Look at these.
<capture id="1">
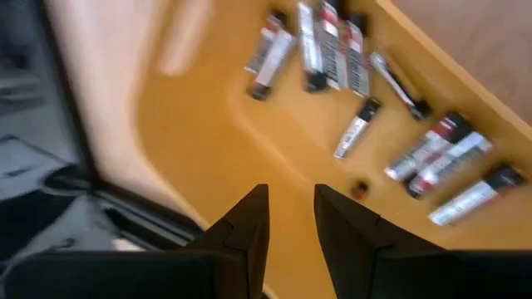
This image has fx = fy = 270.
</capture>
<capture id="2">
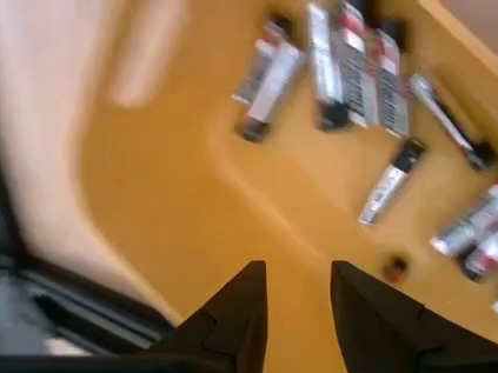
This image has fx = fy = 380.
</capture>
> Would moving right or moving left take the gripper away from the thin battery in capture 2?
left
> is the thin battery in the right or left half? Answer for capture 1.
right
